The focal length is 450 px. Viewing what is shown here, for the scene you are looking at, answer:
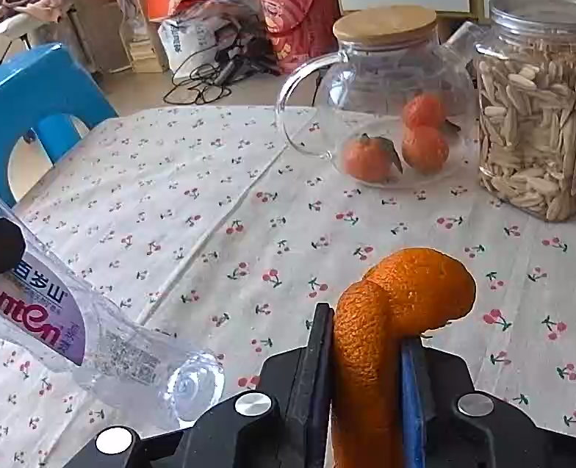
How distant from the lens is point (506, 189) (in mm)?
311

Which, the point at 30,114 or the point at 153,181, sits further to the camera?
the point at 30,114

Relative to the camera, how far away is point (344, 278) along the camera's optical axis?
311 mm

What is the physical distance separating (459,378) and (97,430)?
260 millimetres

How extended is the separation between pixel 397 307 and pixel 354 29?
277 mm

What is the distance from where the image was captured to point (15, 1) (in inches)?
56.98

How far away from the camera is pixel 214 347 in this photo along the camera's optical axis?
29.6 cm

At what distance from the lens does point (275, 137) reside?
46.2cm

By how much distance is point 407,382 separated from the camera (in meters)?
0.087

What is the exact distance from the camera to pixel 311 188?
1.287ft

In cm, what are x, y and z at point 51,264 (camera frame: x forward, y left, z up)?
(16.4, 9.6, -1.3)

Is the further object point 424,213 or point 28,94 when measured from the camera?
point 28,94

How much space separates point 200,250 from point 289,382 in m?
0.284

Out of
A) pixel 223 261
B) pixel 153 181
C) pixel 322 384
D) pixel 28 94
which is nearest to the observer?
pixel 322 384

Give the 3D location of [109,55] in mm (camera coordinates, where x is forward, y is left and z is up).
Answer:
(2088, 955, 887)

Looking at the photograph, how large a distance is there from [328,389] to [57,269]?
0.127 meters

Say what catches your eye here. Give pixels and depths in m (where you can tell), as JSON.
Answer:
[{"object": "round glass pot", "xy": [379, 110]}, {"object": "seed jar", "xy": [548, 110], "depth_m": 0.249}, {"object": "tabletop", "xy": [192, 228], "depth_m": 0.388}, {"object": "orange peel", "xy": [383, 389], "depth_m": 0.095}]

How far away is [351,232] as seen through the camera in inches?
13.43
